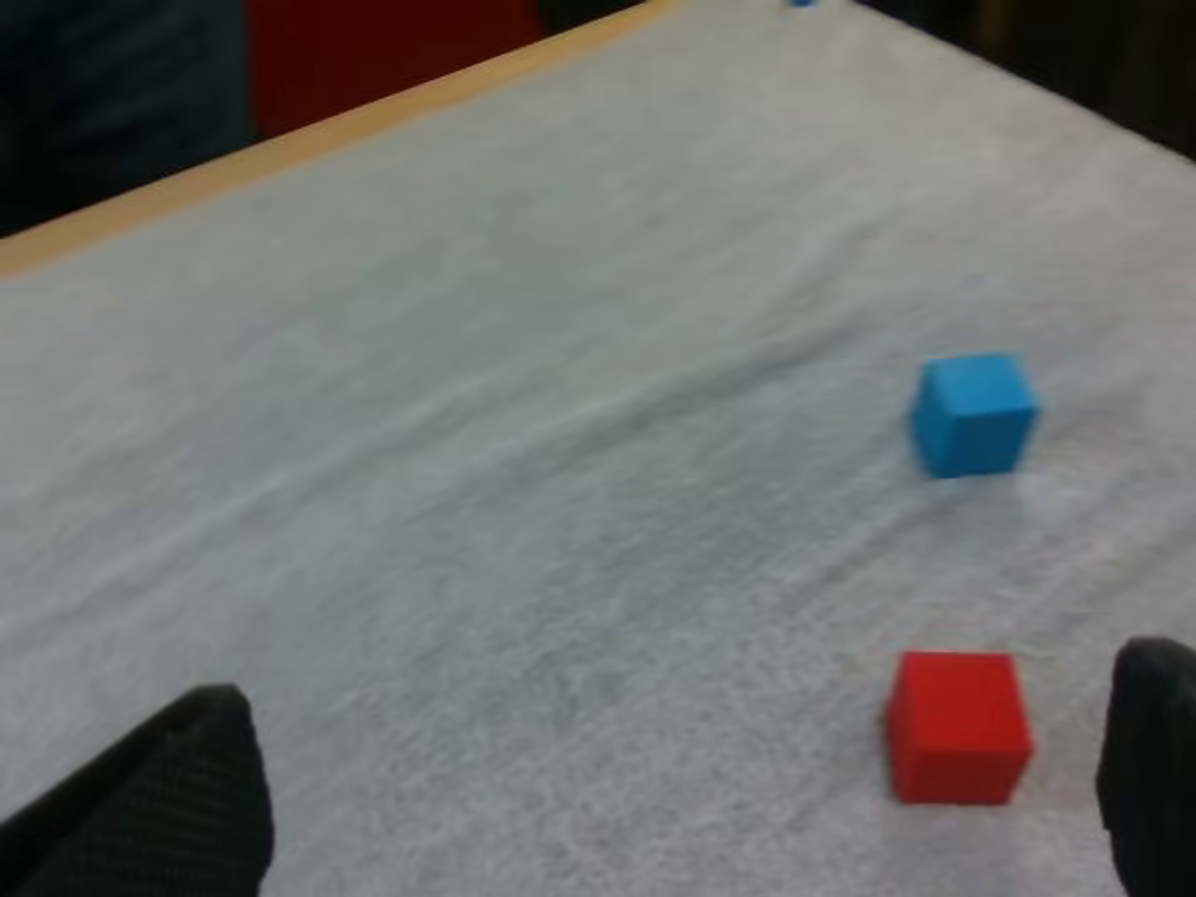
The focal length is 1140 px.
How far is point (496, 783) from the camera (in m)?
0.41
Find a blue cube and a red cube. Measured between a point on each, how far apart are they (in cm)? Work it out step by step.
Blue cube: at (974, 415), depth: about 48.8 cm
Red cube: at (961, 746), depth: about 37.5 cm
Gap across the image: about 12.0 cm
Depth gap = 48.8 - 37.5 = 11.3 cm
Distance = sqrt(gap across the image^2 + depth gap^2) = sqrt(12.0^2 + 11.3^2) = 16.5 cm
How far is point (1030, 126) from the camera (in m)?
0.77
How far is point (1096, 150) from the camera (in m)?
0.74
